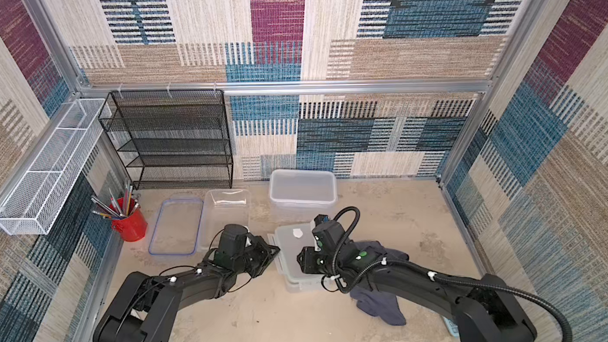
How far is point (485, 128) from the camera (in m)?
1.023
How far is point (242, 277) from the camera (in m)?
0.824
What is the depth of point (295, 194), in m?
1.054
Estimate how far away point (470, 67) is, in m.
0.936
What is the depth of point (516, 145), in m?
0.888
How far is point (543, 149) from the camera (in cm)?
80.0
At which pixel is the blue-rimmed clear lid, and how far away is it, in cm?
(175, 232), 111.5 cm
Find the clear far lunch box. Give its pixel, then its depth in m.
(296, 194), 1.051 m
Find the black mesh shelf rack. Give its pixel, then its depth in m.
(165, 138), 1.112 m
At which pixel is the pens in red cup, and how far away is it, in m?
(129, 201), 1.030 m
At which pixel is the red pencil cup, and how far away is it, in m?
(132, 228), 1.030 m
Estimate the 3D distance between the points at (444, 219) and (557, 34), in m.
0.576
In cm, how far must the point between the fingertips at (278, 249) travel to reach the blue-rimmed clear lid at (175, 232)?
39.1
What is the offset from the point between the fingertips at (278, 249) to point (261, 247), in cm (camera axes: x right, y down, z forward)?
-4.6, -1.6, -9.6
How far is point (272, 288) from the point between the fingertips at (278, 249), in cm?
12.3
